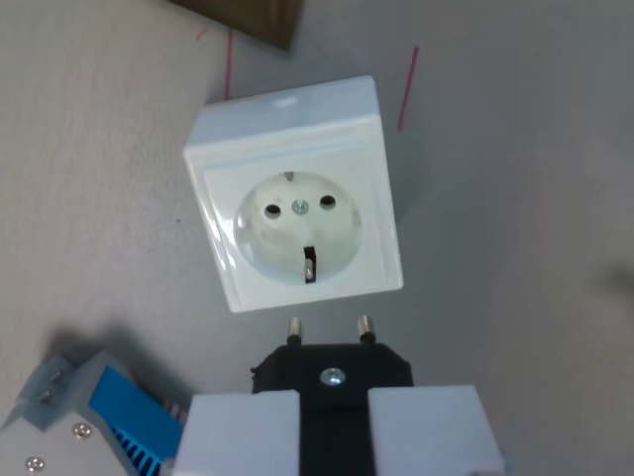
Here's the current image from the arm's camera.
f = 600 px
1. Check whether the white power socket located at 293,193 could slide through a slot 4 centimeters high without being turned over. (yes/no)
no
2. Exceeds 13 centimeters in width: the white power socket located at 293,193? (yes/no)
no
